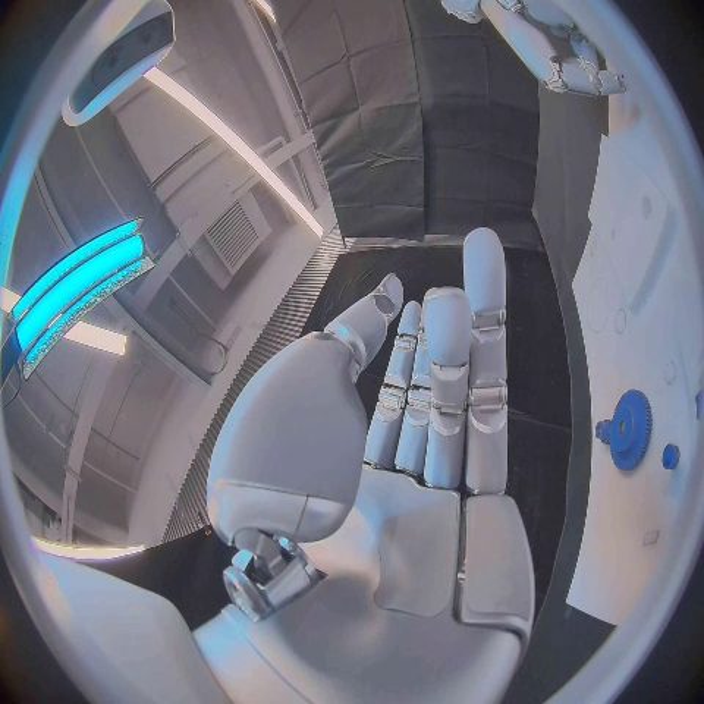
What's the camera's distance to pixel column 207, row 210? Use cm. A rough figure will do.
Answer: Approximately 134 centimetres.
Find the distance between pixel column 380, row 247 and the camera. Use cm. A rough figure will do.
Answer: Approximately 131 centimetres.
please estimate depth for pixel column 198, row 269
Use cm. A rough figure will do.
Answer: Approximately 154 centimetres.
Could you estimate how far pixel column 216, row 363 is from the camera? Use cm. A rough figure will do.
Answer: Approximately 165 centimetres.
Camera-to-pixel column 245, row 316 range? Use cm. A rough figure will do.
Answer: Approximately 189 centimetres.
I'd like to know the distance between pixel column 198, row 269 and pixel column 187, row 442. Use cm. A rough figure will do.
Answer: Approximately 133 centimetres.
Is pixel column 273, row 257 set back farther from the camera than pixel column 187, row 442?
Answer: Yes.
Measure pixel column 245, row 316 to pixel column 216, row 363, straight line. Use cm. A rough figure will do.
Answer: Approximately 50 centimetres.
